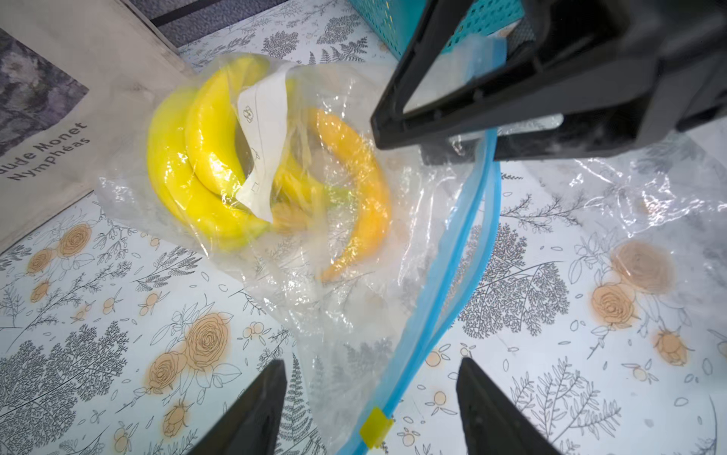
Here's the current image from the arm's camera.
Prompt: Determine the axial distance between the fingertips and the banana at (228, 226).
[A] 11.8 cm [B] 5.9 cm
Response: A

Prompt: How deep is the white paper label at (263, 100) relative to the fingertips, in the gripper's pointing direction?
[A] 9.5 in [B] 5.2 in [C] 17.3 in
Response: B

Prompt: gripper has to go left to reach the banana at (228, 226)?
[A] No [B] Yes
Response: B

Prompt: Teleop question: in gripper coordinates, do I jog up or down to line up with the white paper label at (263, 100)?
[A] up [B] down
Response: A

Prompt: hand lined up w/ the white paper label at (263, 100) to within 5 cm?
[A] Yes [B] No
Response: B

